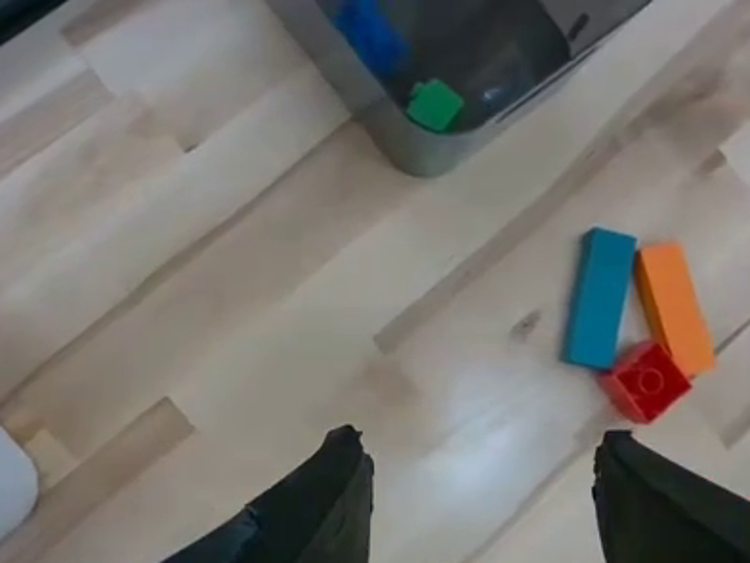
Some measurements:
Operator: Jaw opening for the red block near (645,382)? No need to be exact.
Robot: 4 centimetres
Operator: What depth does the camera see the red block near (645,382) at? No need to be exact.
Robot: 32 centimetres
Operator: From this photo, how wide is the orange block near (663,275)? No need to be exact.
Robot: 3 centimetres
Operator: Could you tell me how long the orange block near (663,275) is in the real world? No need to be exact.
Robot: 7 centimetres
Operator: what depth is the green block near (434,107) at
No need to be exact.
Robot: 29 centimetres
